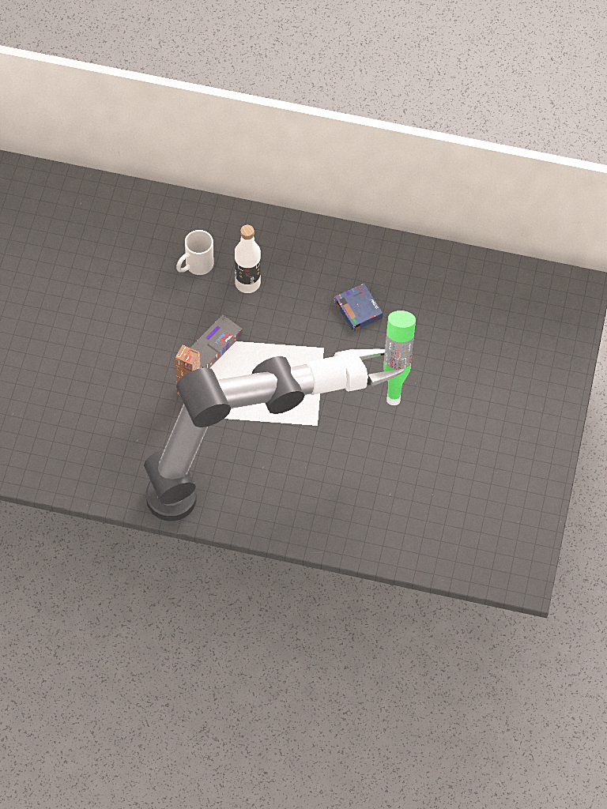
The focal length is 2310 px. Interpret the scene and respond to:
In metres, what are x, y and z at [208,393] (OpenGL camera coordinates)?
(-0.198, 0.022, -4.816)

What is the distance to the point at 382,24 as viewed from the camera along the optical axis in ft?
21.748

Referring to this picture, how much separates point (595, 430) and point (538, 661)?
66.8 centimetres

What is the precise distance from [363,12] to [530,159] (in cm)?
157.2

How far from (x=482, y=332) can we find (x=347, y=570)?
2.270 feet

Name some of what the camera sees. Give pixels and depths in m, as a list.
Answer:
- bottle (247, 261): 5.348 m

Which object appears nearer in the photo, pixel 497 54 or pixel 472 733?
pixel 472 733

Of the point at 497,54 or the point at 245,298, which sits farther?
the point at 497,54

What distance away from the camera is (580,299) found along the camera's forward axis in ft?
17.980

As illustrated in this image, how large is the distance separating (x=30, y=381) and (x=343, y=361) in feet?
2.583

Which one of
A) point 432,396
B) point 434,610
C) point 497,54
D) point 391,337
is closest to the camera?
point 391,337

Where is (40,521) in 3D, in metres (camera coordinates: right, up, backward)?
(-0.668, -0.298, -5.878)

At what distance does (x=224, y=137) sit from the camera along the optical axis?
5.424 metres

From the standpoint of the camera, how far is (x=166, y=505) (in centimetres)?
517.1

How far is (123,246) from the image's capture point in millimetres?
5526

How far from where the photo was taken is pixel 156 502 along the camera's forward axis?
16.974 feet

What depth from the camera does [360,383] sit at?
16.501 ft

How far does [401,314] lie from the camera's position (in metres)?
5.037
